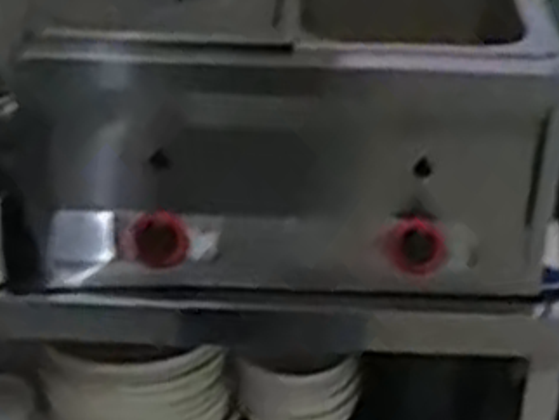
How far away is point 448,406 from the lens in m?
1.394

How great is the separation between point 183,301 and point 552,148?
0.443 metres

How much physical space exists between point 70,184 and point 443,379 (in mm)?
493

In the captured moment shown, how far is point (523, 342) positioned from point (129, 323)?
17.61 inches

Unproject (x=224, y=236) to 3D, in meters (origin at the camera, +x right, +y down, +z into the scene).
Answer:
(-0.056, 0.028, 1.210)

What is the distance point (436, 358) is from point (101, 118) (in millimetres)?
474

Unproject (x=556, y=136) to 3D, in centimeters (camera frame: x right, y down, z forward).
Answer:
(27.5, -7.4, 115.2)

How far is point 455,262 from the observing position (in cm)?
125.2

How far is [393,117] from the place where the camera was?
120.5 cm

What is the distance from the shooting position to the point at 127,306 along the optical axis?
4.340ft

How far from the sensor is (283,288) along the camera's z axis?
1284 millimetres

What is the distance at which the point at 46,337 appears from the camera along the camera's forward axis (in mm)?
1347

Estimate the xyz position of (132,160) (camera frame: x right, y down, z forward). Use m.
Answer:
(-0.150, -0.050, 1.212)

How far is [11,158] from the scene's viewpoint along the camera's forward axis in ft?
4.164

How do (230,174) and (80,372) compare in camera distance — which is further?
(80,372)

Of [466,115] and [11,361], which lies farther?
[11,361]

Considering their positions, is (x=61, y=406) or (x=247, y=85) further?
(x=61, y=406)

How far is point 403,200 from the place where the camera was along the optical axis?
123.7 cm

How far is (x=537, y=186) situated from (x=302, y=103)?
10.03 inches

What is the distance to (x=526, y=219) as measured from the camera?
3.951 ft

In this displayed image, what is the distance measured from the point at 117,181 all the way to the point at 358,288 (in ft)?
0.938
